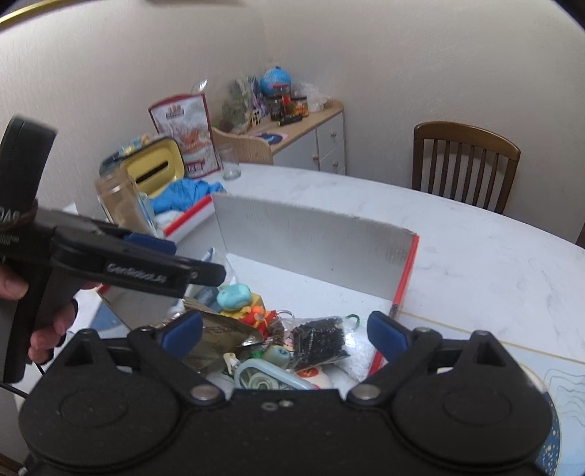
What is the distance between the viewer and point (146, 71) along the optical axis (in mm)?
608

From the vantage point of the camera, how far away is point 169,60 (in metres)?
0.654

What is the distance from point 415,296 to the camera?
322mm

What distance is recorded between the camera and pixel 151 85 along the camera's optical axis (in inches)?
25.23

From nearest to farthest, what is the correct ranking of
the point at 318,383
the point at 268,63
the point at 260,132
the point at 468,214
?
the point at 318,383 < the point at 468,214 < the point at 260,132 < the point at 268,63

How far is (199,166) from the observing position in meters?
0.677

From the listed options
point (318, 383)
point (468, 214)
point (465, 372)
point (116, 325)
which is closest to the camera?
point (465, 372)

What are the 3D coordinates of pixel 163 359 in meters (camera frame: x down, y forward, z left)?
(0.031, 0.067, 0.036)

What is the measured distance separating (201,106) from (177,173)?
0.182 metres

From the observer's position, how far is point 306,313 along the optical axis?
0.326 m

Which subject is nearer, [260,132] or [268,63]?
[260,132]

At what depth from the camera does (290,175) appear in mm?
629

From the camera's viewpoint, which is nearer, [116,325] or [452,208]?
[116,325]

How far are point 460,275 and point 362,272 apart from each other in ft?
0.523

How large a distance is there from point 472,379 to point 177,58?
100.2 centimetres

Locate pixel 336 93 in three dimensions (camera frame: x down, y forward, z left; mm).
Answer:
(-690, 1040, -214)

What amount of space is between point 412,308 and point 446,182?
932 millimetres

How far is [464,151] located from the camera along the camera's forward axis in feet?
2.883

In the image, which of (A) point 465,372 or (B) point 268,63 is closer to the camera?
(A) point 465,372

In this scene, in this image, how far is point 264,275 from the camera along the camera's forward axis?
0.386m

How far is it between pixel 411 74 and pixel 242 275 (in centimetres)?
101.6

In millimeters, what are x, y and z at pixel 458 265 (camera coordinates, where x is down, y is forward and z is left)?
(22, 347, -253)

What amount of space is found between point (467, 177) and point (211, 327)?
3.685ft
